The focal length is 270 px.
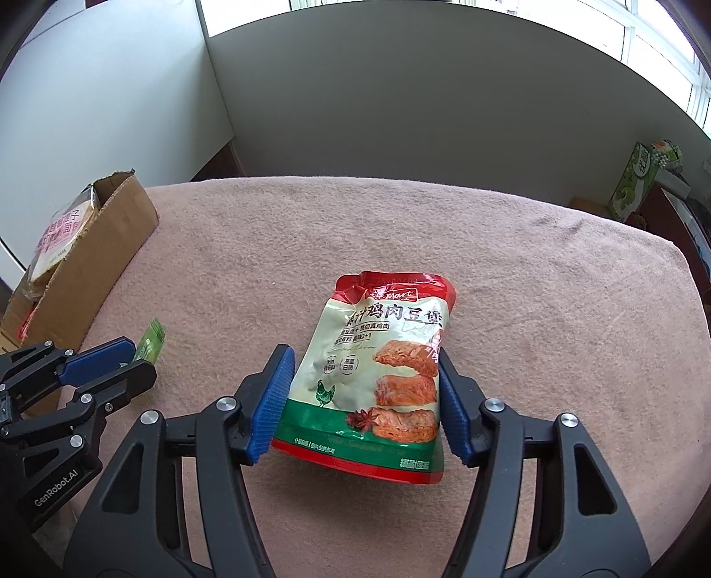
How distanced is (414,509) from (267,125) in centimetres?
76.3

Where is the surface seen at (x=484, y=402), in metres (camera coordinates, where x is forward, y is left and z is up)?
(0.077, -0.042, -0.040)

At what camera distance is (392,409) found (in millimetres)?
90

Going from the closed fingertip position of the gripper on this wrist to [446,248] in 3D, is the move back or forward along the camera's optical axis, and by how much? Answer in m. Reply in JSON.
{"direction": "forward", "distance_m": 0.039}

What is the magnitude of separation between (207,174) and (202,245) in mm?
653

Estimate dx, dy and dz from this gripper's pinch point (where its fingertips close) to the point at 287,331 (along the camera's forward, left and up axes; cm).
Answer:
(1.7, 3.9, 0.8)

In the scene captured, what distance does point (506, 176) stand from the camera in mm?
583

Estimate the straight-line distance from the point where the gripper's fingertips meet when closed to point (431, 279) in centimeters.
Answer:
5.3

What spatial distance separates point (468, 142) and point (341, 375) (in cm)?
62.6

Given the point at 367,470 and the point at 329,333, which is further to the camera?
the point at 329,333

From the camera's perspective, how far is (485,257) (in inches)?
6.37

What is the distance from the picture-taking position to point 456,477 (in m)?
0.094

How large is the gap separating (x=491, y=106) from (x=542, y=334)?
0.555 meters

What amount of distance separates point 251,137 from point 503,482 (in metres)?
0.806

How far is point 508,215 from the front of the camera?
0.182m

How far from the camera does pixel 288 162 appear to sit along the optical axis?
690mm

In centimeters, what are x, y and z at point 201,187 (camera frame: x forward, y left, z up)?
(24.4, 16.5, 9.8)

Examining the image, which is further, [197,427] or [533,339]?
[533,339]

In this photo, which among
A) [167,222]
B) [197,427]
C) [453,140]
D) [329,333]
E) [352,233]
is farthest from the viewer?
[453,140]

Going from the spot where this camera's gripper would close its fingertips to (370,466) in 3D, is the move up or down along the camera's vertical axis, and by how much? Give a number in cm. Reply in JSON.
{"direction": "down", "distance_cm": 2.8}

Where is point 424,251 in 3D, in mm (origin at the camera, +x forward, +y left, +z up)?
(169, -42, 18)

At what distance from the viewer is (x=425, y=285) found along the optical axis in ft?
0.437

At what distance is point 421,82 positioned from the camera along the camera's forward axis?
0.454 m

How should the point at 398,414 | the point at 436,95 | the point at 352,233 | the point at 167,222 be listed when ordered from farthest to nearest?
the point at 436,95
the point at 167,222
the point at 352,233
the point at 398,414

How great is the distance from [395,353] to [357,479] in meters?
0.062

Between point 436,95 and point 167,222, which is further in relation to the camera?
point 436,95

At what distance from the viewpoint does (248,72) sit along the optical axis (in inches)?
18.87
